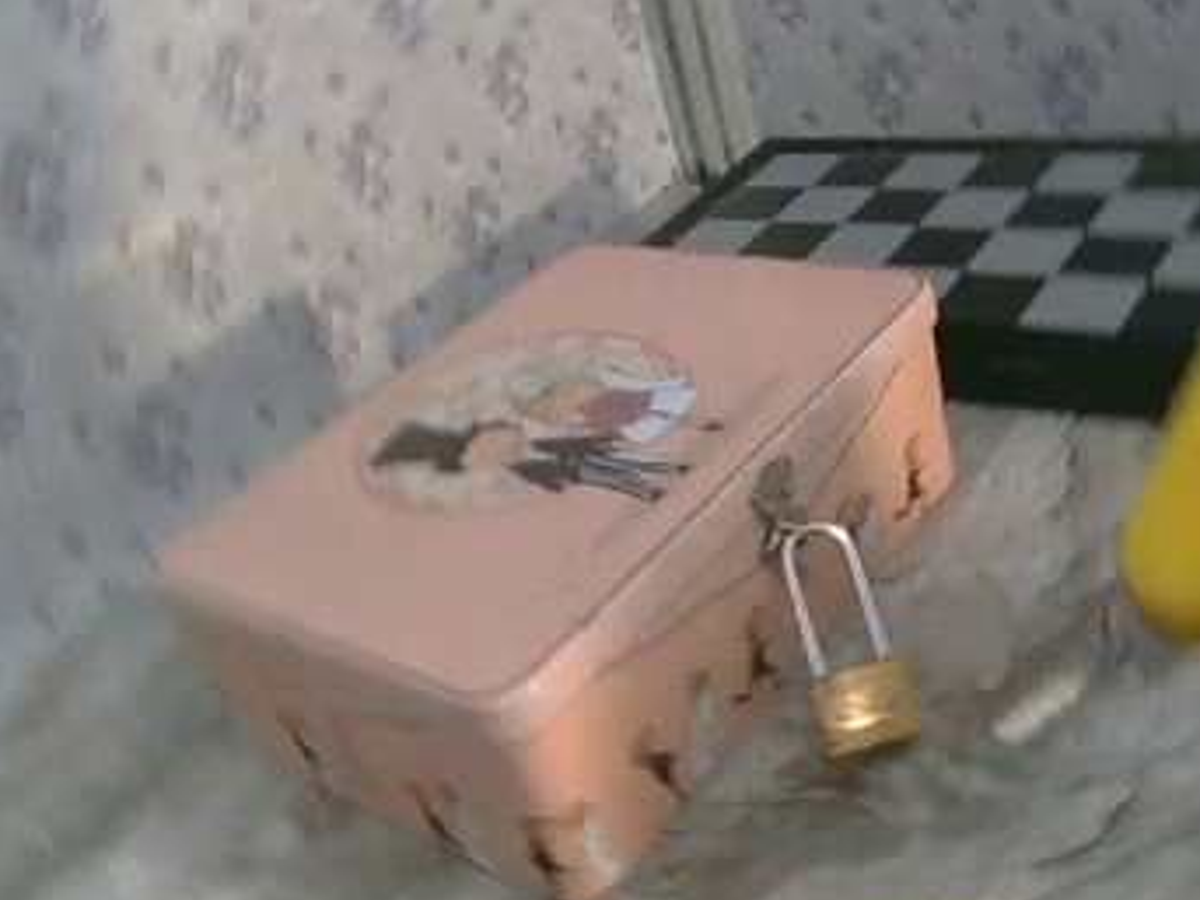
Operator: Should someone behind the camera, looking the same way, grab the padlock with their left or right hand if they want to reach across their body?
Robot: left
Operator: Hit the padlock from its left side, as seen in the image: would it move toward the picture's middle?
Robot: no
